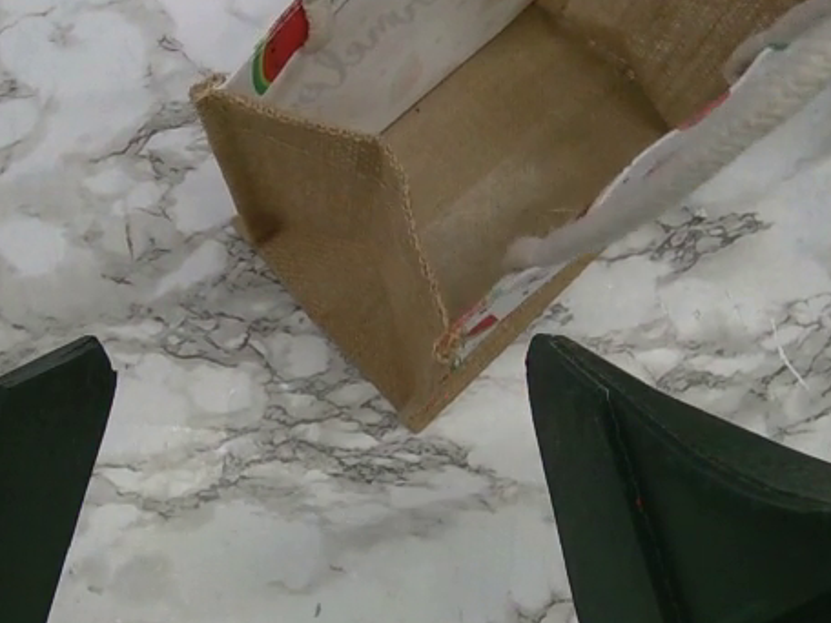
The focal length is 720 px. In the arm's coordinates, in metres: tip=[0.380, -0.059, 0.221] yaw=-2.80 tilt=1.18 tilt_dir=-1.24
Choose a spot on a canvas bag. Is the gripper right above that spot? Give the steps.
Canvas bag: pixel (538, 11)
Spot straight below the gripper: (323, 430)
Gap right in the picture ≈ 0.118 m
Gap up in the picture ≈ 0.224 m
Picture right, in the arm's axes = (cos(yaw), sin(yaw)) = (cos(-2.80), sin(-2.80)) = (-0.942, -0.335)
Picture up, in the arm's axes = (-sin(yaw), cos(yaw)) = (0.335, -0.942)
Move = gap right × picture right + gap up × picture up = 0.118 × (-0.942, -0.335) + 0.224 × (0.335, -0.942) = (-0.036, -0.251) m
New position = tip + move = (0.380, -0.059) + (-0.036, -0.251) = (0.344, -0.310) m
Distance to move = √((-0.036)² + (-0.251)²) = 0.254 m
Lined up (within 0.02 m)? 0.254 ≥ 0.02, so no
